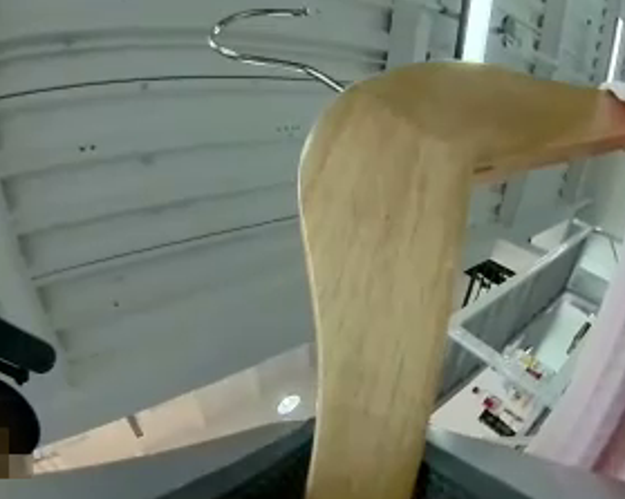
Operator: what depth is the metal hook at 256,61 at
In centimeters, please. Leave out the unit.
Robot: 134.9
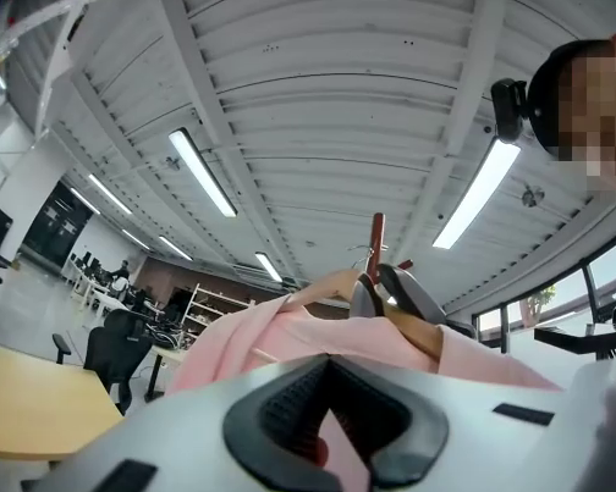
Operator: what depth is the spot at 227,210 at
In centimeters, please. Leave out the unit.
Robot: 220.7
